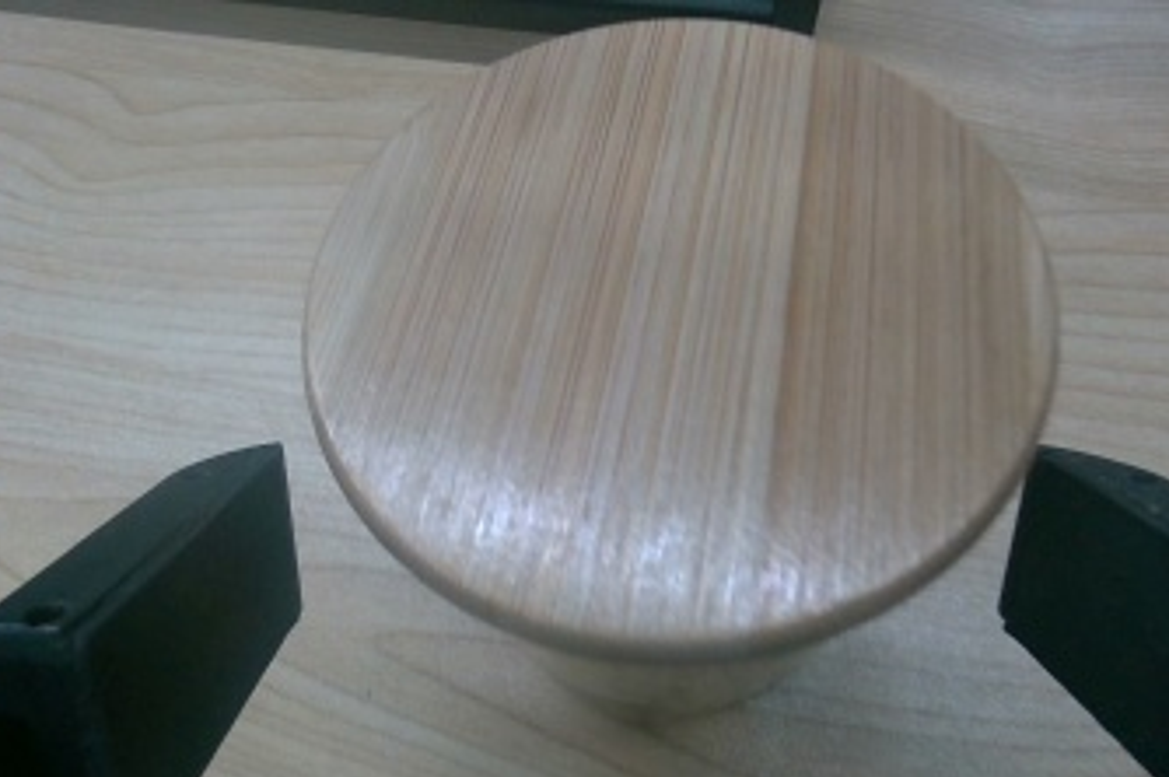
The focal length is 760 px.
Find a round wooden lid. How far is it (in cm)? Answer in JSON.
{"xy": [680, 330], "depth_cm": 6.5}
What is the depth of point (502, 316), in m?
0.068
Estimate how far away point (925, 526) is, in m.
0.057
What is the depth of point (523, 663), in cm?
14.0
